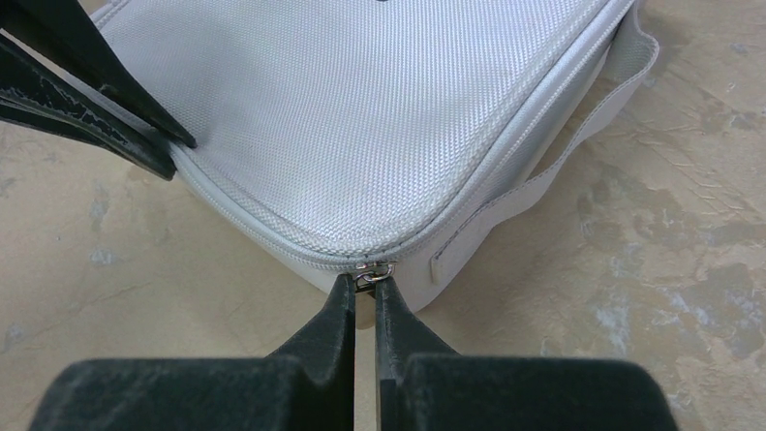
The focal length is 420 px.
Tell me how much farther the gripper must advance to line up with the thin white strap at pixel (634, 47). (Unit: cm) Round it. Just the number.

12

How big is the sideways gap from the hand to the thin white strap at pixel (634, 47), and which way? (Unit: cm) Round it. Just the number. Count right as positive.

13

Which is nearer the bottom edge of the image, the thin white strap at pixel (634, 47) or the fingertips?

the fingertips

